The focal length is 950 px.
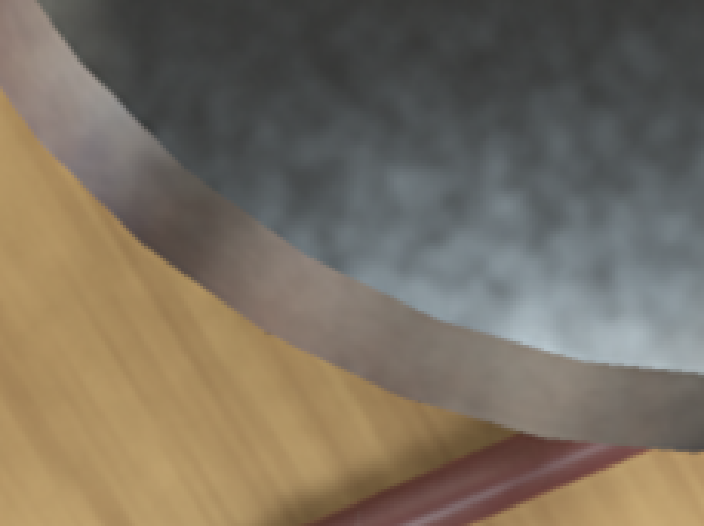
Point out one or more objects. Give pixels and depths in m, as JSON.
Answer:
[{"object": "can", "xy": [570, 23], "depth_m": 0.031}, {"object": "pen", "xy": [407, 518], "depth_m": 0.150}]

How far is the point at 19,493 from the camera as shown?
0.537ft

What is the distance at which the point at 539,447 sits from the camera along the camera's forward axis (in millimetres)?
148

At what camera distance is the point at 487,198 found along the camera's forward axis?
32 mm

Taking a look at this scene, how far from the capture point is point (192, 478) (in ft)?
0.531

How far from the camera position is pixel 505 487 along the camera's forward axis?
0.485 ft

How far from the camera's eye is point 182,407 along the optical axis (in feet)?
0.526

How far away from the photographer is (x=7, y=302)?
16.0 cm

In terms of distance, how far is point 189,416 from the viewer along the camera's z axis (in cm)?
16.0
